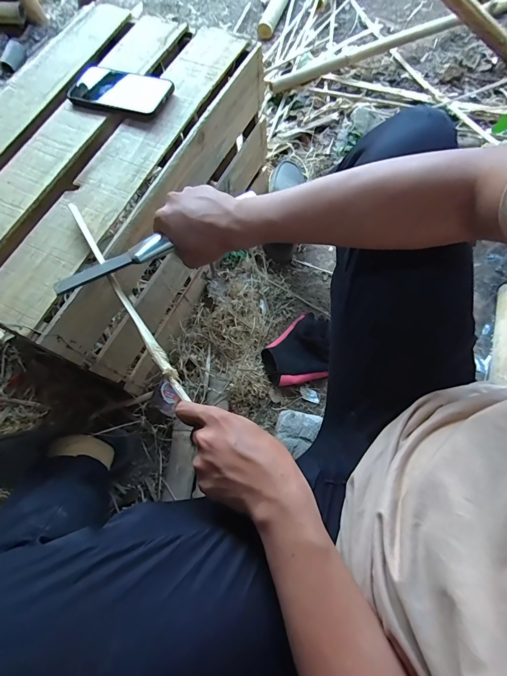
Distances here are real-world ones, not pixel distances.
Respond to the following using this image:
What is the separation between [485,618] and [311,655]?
0.131 m

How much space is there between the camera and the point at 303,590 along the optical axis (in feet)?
0.906

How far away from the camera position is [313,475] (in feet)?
1.249

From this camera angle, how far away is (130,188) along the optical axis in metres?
0.468

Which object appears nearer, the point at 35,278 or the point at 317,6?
the point at 35,278

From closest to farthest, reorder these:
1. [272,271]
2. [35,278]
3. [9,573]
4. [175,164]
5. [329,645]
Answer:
[9,573] < [329,645] < [35,278] < [175,164] < [272,271]

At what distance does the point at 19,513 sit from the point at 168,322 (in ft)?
1.335

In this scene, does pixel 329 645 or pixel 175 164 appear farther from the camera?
pixel 175 164

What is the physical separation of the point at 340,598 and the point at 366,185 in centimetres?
35.5

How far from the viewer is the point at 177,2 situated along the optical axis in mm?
1319

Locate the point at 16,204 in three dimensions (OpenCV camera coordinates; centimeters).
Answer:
(-33.0, -18.5, 46.7)

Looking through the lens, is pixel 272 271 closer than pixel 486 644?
No

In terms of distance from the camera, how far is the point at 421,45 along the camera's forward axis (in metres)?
1.051

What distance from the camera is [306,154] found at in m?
0.932

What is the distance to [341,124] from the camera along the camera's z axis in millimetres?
950

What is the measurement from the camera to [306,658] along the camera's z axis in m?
0.258

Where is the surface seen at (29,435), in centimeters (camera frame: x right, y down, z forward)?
(-42.1, 18.4, 63.2)

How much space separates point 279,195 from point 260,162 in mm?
449

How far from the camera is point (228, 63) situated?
1.780ft

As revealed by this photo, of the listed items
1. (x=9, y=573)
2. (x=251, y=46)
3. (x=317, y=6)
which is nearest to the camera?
(x=9, y=573)

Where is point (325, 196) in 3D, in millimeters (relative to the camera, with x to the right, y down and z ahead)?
(69, -136, 322)

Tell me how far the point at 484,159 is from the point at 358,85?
0.982 meters

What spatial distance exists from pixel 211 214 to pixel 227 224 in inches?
1.01
